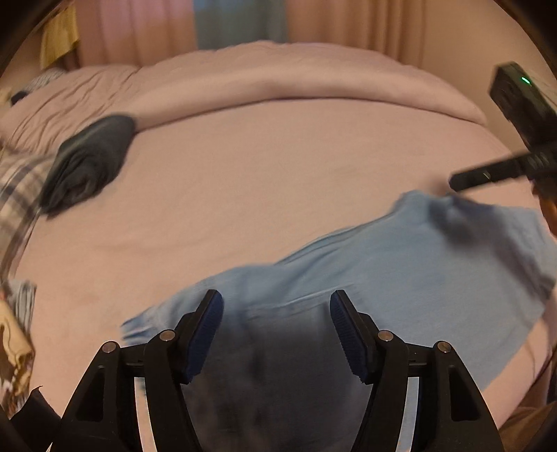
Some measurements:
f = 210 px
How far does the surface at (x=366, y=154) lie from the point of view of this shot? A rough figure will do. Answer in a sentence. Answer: The depth is 30 cm.
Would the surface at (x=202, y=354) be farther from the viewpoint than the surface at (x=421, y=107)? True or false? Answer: False
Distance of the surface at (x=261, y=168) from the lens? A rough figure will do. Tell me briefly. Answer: Approximately 29 cm.
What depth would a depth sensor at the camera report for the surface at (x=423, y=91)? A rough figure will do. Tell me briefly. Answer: Roughly 38 cm.
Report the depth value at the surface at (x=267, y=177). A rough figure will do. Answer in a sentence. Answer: Its depth is about 28 cm.
